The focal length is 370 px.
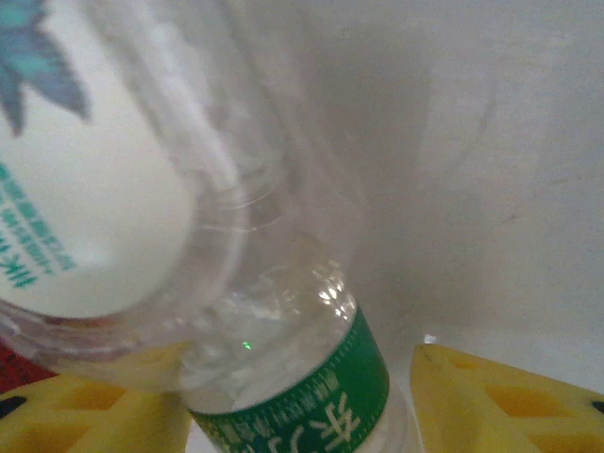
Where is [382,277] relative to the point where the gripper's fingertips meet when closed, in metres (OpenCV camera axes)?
(0.021, -0.020, 0.004)

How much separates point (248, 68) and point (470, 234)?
66 millimetres

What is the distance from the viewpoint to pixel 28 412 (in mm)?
59

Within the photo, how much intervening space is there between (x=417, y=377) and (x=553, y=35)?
0.080 m

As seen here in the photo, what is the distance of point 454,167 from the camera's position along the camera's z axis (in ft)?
0.282

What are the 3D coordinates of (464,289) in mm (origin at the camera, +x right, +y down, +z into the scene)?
(43, 16, 96)

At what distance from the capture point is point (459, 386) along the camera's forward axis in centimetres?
6.8

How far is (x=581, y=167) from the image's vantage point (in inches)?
3.22

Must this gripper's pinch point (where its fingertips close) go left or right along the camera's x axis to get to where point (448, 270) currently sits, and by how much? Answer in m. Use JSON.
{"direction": "right", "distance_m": 0.037}

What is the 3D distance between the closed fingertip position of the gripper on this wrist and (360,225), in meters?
0.037

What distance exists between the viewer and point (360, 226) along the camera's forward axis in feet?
0.310

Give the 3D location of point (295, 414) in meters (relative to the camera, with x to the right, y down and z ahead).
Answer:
(-0.001, 0.034, 0.066)

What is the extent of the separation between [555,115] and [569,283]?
42 mm

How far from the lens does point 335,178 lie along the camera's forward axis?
0.299 ft

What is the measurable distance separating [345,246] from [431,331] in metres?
0.034

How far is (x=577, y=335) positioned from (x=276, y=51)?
104mm

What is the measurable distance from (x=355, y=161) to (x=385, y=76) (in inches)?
0.78

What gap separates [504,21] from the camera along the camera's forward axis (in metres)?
0.075

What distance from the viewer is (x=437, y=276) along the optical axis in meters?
0.096

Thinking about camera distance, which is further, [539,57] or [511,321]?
[511,321]

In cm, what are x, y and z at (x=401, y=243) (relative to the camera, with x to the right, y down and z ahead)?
(2.6, 0.4, 9.4)

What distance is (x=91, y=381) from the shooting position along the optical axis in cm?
7.1

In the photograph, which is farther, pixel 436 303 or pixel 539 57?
pixel 436 303
